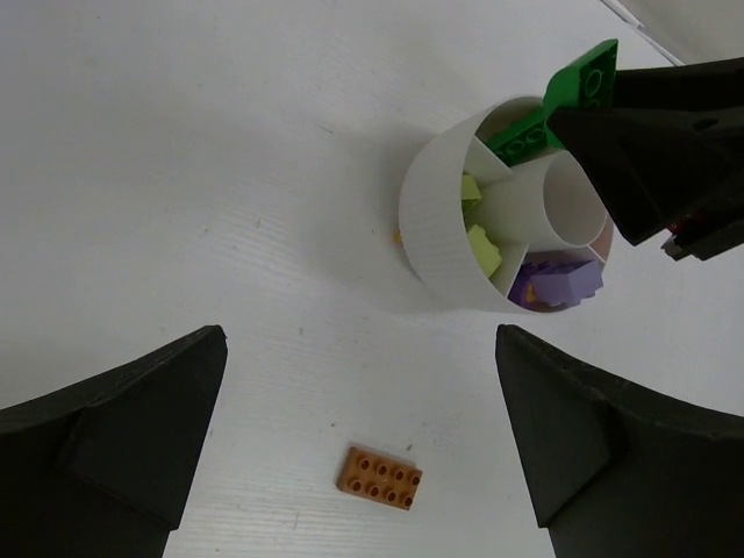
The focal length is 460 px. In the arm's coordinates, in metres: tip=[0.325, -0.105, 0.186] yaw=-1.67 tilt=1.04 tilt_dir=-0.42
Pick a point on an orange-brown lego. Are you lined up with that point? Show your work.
Orange-brown lego: pixel (376, 477)
Going straight down, the gripper lands at: (242, 327)
Offset right in the picture: about 0.100 m
Offset up in the picture: about -0.115 m
Picture right, in the arm's axes = (cos(yaw), sin(yaw)) = (cos(-1.67), sin(-1.67)) = (-0.099, -0.995)
Picture up, in the arm's axes = (-sin(yaw), cos(yaw)) = (0.995, -0.099)
Move = offset right * picture right + offset up * picture up = 0.100 * (-0.099, -0.995) + (-0.115) * (0.995, -0.099) = (-0.124, -0.088) m
Goal = tip + move = (0.325, -0.105) + (-0.124, -0.088) = (0.201, -0.193) m
Length of the move = sqrt((-0.124)^2 + (-0.088)^2) = 0.152 m
Lined up (within 0.02 m)? 0.152 >= 0.02, so no
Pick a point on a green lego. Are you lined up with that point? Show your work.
Green lego: pixel (585, 84)
Going straight down, the gripper lands at: (242, 327)
Offset right in the picture: about 0.131 m
Offset up in the picture: about 0.121 m
Picture right, in the arm's axes = (cos(yaw), sin(yaw)) = (cos(-1.67), sin(-1.67)) = (-0.099, -0.995)
Picture up, in the arm's axes = (-sin(yaw), cos(yaw)) = (0.995, -0.099)
Move = offset right * picture right + offset up * picture up = 0.131 * (-0.099, -0.995) + 0.121 * (0.995, -0.099) = (0.107, -0.142) m
Goal = tip + move = (0.325, -0.105) + (0.107, -0.142) = (0.432, -0.247) m
Length of the move = sqrt(0.107^2 + (-0.142)^2) = 0.178 m
Lined up (within 0.02 m)? 0.178 >= 0.02, so no
